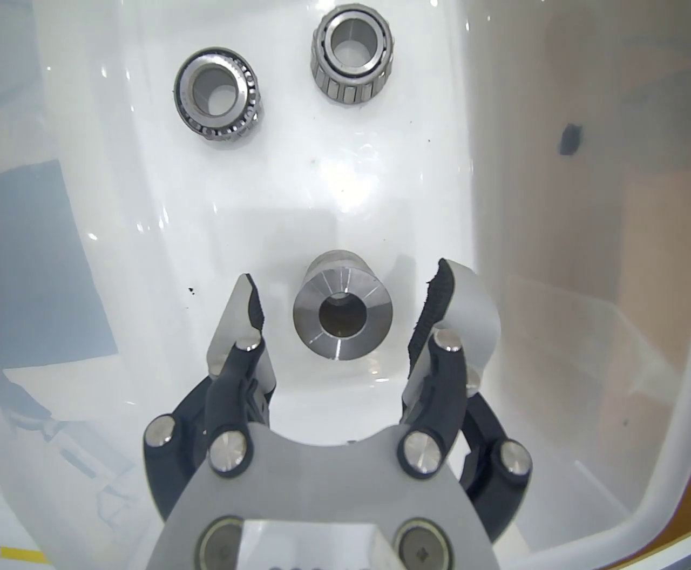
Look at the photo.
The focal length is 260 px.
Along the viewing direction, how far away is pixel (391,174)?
roughly 5.2 in
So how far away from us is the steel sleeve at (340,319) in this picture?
roughly 4.1 in
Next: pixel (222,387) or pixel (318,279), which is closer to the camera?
pixel (222,387)
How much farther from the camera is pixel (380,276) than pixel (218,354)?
roughly 2.3 in
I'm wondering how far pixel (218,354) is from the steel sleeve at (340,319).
roughly 1.8 in
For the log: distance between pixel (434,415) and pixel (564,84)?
roughly 4.5 in
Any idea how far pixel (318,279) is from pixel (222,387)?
roughly 1.9 in
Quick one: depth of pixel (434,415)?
roughly 2.6 in
